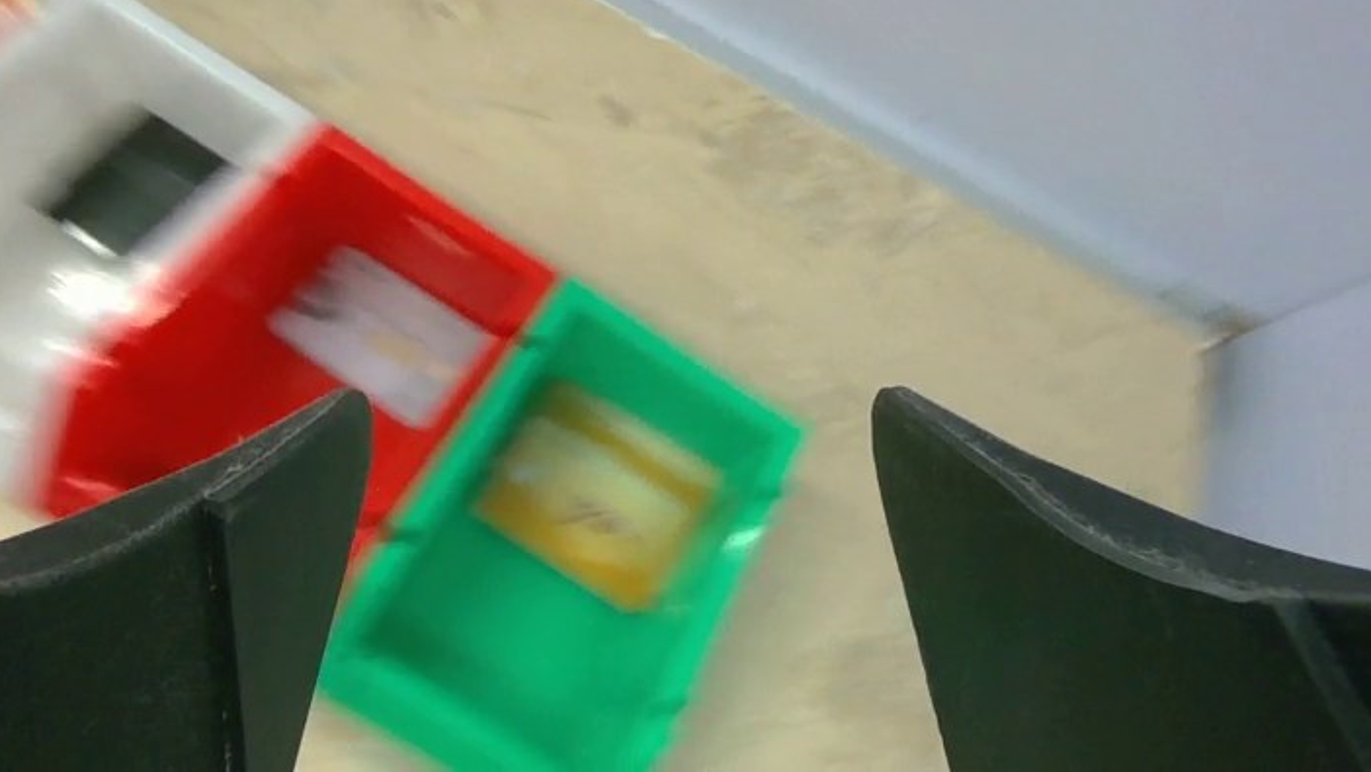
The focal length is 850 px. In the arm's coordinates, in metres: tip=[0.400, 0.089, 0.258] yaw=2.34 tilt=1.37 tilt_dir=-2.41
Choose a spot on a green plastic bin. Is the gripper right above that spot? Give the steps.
Green plastic bin: pixel (524, 679)
Where the gripper would land: (518, 609)
Gap right in the image ≈ 0.004 m
Gap up in the image ≈ -0.028 m
Image right, in the arm's axes = (cos(yaw), sin(yaw)) = (cos(2.34), sin(2.34)) = (-0.696, 0.718)
Image up, in the arm's axes = (-sin(yaw), cos(yaw)) = (-0.718, -0.696)
Move = gap right × image right + gap up × image up = 0.004 × (-0.696, 0.718) + (-0.028) × (-0.718, -0.696) = (0.017, 0.022) m
Goal = tip + move = (0.400, 0.089) + (0.017, 0.022) = (0.417, 0.111) m
Distance to move = √(0.017² + 0.022²) = 0.028 m
Lined up (within 0.02 m)? 0.028 ≥ 0.02, so no
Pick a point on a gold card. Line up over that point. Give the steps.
Gold card: pixel (598, 493)
Where the gripper would land: (518, 609)
Gap right in the image ≈ 0.033 m
Gap up in the image ≈ 0.051 m
Image right, in the arm's axes = (cos(yaw), sin(yaw)) = (cos(2.34), sin(2.34)) = (-0.696, 0.718)
Image up, in the arm's axes = (-sin(yaw), cos(yaw)) = (-0.718, -0.696)
Move = gap right × image right + gap up × image up = 0.033 × (-0.696, 0.718) + 0.051 × (-0.718, -0.696) = (-0.060, -0.012) m
Goal = tip + move = (0.400, 0.089) + (-0.060, -0.012) = (0.340, 0.077) m
Distance to move = √((-0.060)² + (-0.012)²) = 0.061 m
Already lined up (within 0.02 m)? 0.061 ≥ 0.02, so no
